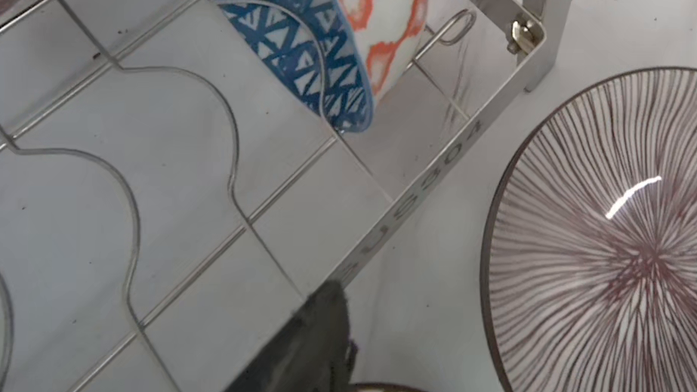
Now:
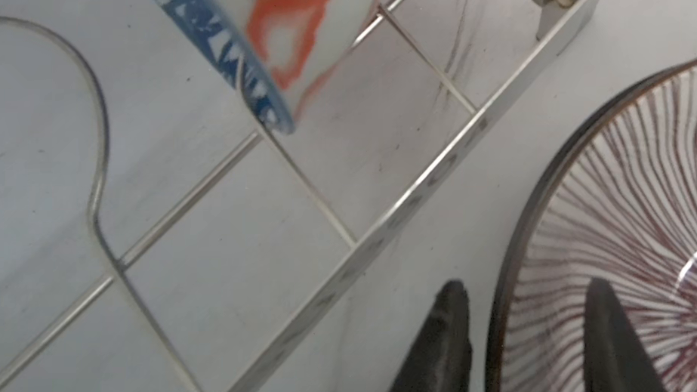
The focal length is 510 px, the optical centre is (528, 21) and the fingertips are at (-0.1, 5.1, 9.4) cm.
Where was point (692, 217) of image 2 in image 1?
[615, 191]
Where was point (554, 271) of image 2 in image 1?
[525, 229]
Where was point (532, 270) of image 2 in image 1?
[509, 230]
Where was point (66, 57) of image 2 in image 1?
[208, 91]
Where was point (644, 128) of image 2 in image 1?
[576, 127]
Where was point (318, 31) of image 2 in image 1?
[390, 66]
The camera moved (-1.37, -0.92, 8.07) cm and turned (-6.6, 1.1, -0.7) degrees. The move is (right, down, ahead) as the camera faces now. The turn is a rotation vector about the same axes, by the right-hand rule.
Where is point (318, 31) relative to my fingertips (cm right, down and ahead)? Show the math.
Match in image 1: (390, 66)
Lens distortion: small
Without the rotation = (390, 66) rotated by (6.6, -1.1, 0.7) degrees = (380, 5)
Parallax in x = 380 - 318 = 62 px
Pixels from centre = 380 - 528 = -148 px
Depth = (focal length * move right - pixels from centre * move ahead) / parallax = (510 * (-1.37) - (-148) * 8.07) / 62 = (-698.7 - (-1194.36)) / 62 = 495.66 / 62 = 8.0 cm
Right of the camera = (x - centre x) * depth / focal length = (318 - 528) * 8.0 / 510 = -3.3 cm
Down from the camera = (y - centre y) * depth / focal length = (31 - 21) * 8.0 / 510 = 0.2 cm
Offset = (right, down, depth) - fingertips = (-3.3, 0.2, 8.0) - (-0.1, 5.1, 9.4) = (-3.2, -4.9, -1.4) cm
Is that point where the fingertips would close? no
